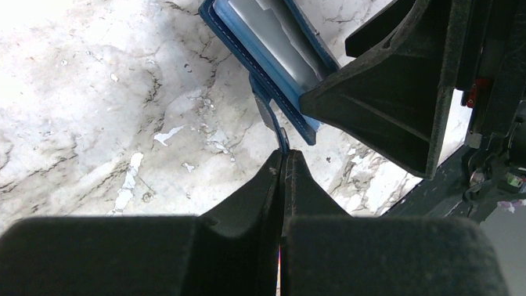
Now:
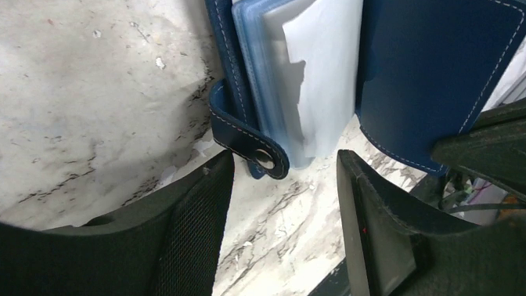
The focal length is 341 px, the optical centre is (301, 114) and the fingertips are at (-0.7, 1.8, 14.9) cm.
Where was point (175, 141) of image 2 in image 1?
[138, 133]
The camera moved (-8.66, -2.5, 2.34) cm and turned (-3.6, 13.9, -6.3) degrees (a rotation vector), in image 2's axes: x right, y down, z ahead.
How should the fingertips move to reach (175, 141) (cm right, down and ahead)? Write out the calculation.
Match in image 1: (138, 133)
Lens distortion: small
With the camera's turn undone = (138, 133) rotated by (3.6, -13.9, 6.3) degrees = (20, 87)
Shift in x = 20 - 175 = -155 px
Pixels from centre = 20 - 301 = -281 px
Depth = (focal length * move right - pixels from centre * move ahead) / shift = (341 * (-8.66) - (-281) * 2.34) / (-155) = (-2953.06 - (-657.54)) / (-155) = -2295.52 / (-155) = 14.8 cm
Right of the camera = (x - centre x) * depth / focal length = (175 - 301) * 14.8 / 341 = -5.5 cm
Down from the camera = (y - centre y) * depth / focal length = (141 - 114) * 14.8 / 341 = 1.2 cm
From the fingertips = (right, down, depth) - fingertips = (-5.5, 1.2, 14.8) - (-0.7, 1.8, 14.9) = (-4.8, -0.6, -0.1) cm
Is that point where the fingertips would close? maybe
